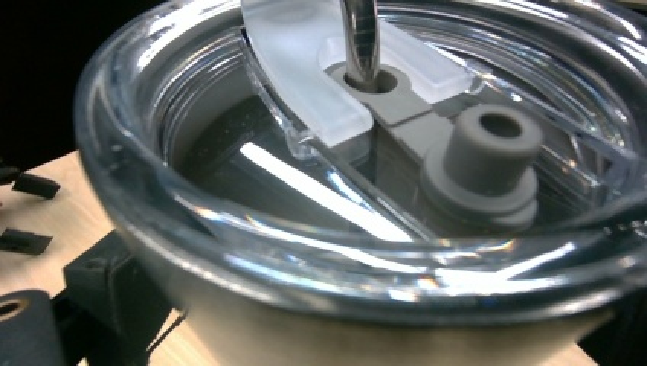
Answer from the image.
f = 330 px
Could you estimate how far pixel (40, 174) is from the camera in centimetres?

44

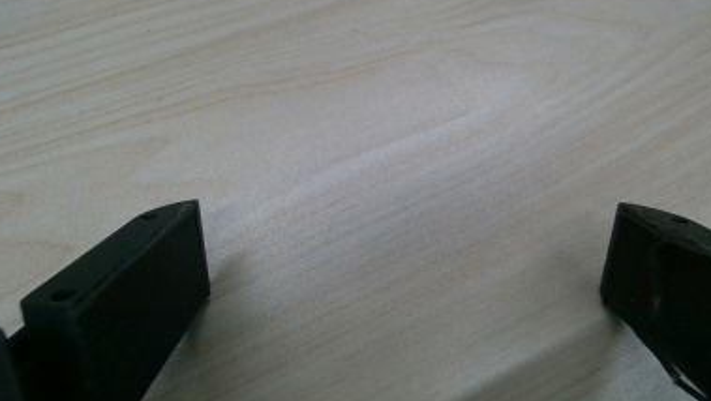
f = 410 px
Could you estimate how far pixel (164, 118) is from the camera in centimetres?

13

